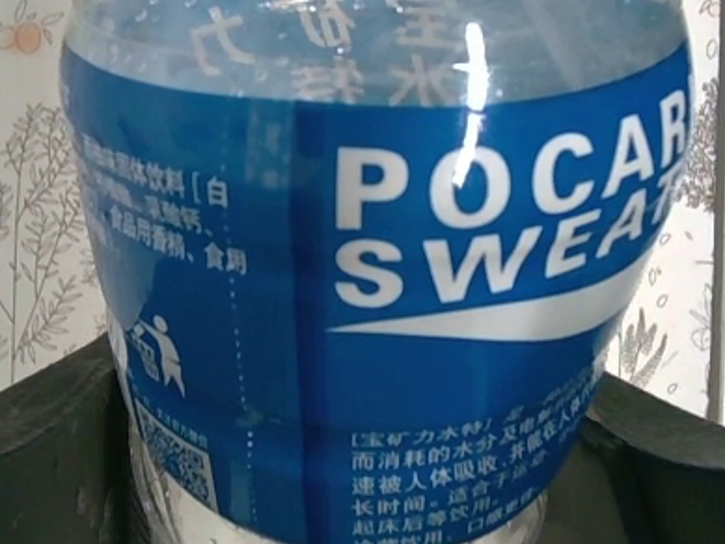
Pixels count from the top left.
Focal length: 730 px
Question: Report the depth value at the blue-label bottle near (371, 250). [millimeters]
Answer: 53

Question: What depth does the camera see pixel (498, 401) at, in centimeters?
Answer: 6.4

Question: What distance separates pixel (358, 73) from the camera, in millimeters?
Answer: 52

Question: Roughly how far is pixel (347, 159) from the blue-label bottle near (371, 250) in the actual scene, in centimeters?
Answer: 0.7

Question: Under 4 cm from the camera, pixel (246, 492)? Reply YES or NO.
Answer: NO.

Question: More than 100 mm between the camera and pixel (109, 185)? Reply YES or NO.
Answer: NO.

